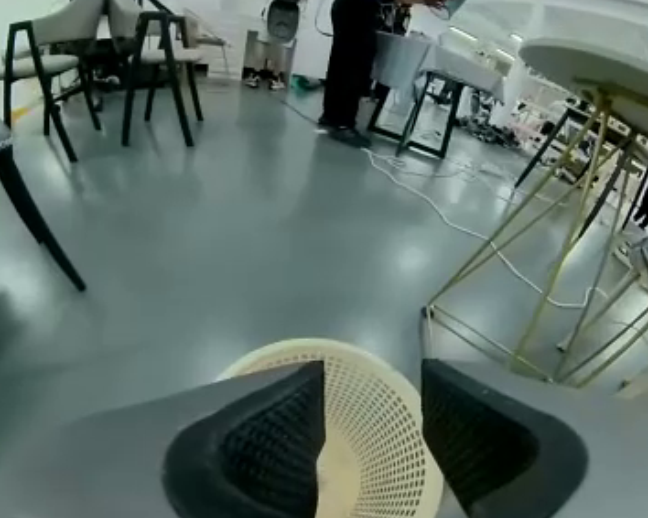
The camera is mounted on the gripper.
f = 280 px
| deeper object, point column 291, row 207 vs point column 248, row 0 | point column 248, row 0 |
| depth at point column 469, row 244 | 1.18 meters |
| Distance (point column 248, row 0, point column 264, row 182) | 3.38 meters |
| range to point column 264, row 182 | 1.27 meters |
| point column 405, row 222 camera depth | 1.22 meters |
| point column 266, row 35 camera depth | 2.49 meters |
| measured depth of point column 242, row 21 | 2.66 meters |
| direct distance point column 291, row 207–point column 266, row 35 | 2.63 meters |
